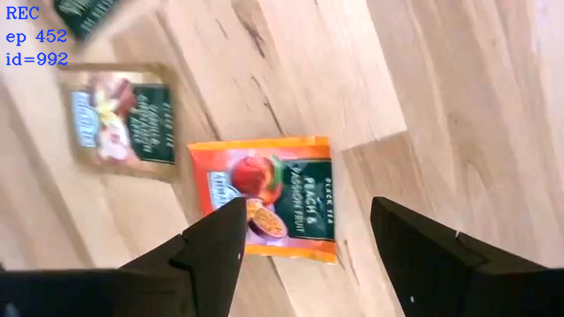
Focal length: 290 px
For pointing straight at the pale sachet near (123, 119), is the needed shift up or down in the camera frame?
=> The answer is up.
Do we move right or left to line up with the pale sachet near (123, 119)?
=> Should be left.
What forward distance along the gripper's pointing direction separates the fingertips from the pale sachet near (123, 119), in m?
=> Still 0.06 m.
